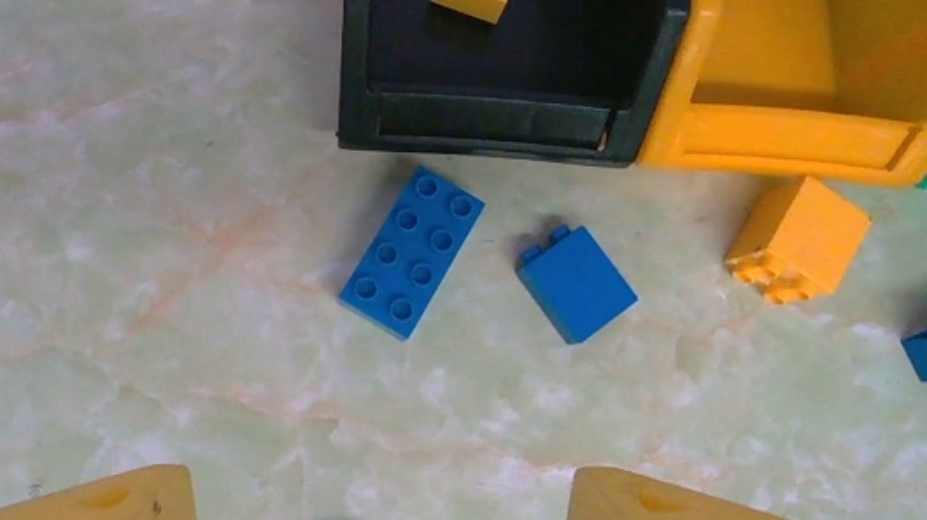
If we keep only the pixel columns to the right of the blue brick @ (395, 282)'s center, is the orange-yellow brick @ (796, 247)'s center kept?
yes

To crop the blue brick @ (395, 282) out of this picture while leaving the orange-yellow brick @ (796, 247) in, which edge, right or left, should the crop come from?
left

